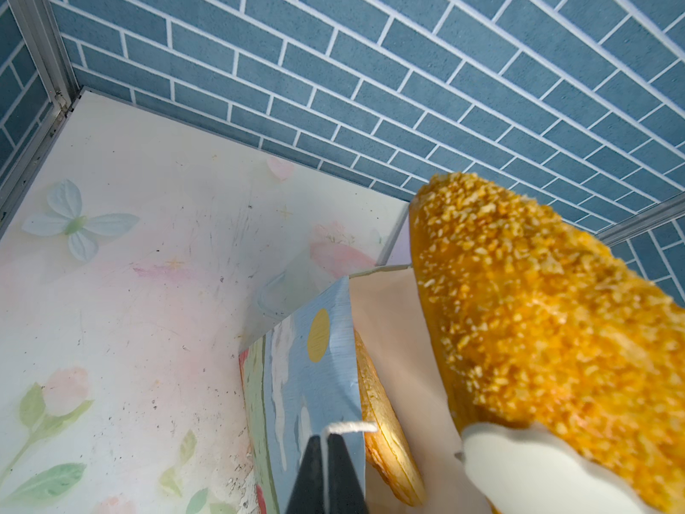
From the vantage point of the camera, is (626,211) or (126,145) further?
(626,211)

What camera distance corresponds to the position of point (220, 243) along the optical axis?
1.440 feet

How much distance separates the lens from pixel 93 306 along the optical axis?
32.9 cm

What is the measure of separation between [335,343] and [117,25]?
1.708ft

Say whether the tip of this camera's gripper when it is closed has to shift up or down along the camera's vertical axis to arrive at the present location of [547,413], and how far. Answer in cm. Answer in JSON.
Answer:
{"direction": "up", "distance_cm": 2.3}

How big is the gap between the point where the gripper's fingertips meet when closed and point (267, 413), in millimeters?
151

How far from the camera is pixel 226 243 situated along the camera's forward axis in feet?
1.449

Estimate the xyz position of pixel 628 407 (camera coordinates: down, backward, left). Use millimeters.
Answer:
(32, -66, -63)

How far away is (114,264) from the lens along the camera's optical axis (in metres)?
0.361

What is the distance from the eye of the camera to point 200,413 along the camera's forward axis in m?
0.327

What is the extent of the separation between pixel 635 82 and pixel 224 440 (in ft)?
2.502

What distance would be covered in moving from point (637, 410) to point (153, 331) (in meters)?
0.417

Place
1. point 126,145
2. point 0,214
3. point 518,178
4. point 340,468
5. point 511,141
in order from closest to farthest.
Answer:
point 340,468 < point 0,214 < point 126,145 < point 511,141 < point 518,178

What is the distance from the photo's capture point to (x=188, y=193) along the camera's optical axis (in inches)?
17.92

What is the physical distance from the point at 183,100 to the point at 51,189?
229mm

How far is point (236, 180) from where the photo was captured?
501mm

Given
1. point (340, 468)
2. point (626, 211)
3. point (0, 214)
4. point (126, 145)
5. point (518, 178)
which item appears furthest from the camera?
point (626, 211)

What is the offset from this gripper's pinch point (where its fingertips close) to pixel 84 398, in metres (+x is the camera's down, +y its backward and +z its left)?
(0.086, -0.198, 0.276)

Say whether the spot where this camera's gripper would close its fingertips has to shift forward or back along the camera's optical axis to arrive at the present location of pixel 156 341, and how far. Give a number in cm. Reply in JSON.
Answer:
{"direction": "forward", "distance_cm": 25.2}

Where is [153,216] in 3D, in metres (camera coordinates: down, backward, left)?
(-0.055, -0.413, 0.280)

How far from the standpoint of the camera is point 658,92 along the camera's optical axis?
20.23 inches

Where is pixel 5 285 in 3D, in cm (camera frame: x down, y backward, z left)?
(2.9, -30.4, 38.6)

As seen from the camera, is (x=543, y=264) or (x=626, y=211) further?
(x=626, y=211)

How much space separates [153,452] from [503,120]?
689 mm

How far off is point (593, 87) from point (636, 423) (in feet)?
2.000
